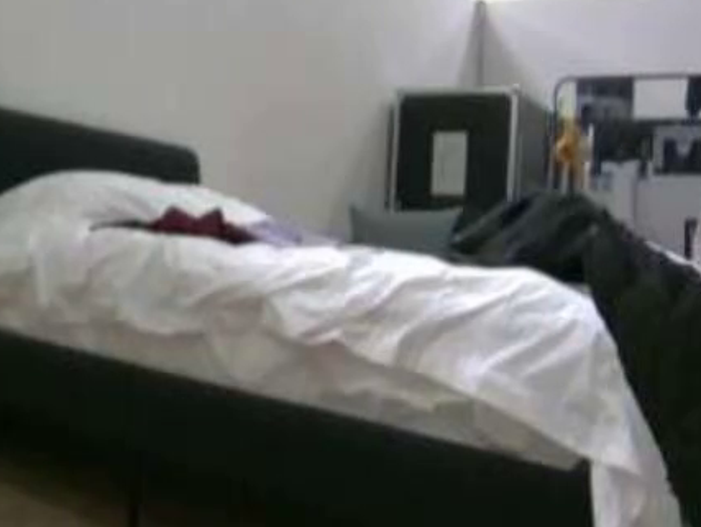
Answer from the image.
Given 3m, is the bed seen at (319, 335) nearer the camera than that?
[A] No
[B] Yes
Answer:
[B] Yes
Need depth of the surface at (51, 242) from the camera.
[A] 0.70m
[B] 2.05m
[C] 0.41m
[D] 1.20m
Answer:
[B] 2.05m
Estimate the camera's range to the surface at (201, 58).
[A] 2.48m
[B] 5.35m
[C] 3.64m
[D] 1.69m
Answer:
[C] 3.64m
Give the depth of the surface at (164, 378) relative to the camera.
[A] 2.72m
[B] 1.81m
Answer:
[B] 1.81m
